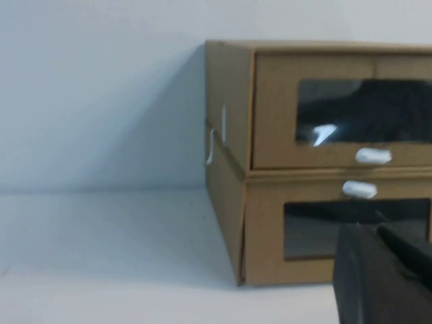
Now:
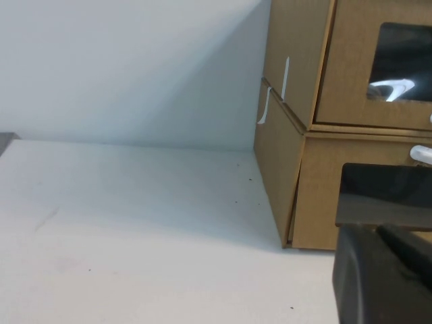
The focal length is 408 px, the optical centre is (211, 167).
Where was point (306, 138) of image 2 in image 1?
[246, 183]
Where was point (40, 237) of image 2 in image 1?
out of view
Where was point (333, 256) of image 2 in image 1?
[287, 289]
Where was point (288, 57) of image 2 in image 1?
[224, 106]
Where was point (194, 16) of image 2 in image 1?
[134, 66]
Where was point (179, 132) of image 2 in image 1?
[130, 176]
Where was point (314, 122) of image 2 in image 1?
[251, 169]
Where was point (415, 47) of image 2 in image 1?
[333, 96]
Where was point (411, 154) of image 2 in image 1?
[343, 190]
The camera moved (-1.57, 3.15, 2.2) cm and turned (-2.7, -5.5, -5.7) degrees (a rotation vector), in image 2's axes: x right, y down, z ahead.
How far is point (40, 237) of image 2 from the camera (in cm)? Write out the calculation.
Match in image 1: out of view, so can't triangulate
Depth ≈ 45.2 cm
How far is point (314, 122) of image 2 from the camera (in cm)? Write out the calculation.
Match in image 1: (251, 169)
Lens distortion: small
Without the rotation = (251, 169) rotated by (2.7, 5.5, 5.7) degrees = (292, 156)
Parallax in y = 156 - 122 = 34 px
Pixels from centre = 156 - 167 = -11 px
Depth = (focal length × move down - pixels from centre × move ahead) / parallax = (408 × 3.15 - (-11) × 2.2) / 34 = (1285.2 - (-24.2)) / 34 = 1309.4 / 34 = 38.5 cm
